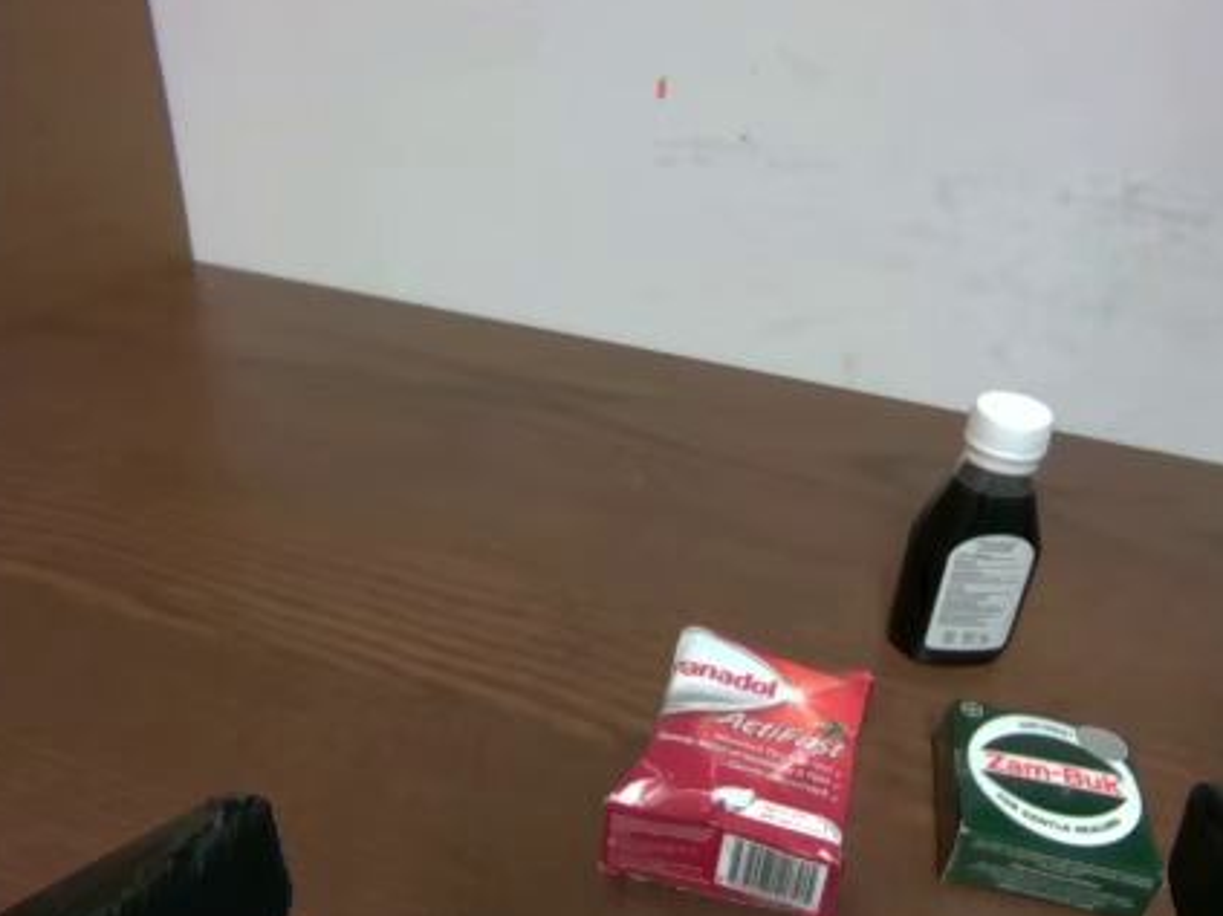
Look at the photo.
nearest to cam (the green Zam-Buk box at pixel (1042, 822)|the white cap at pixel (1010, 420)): the green Zam-Buk box
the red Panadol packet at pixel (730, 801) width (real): 6.1 cm
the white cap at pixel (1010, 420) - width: 2.9 cm
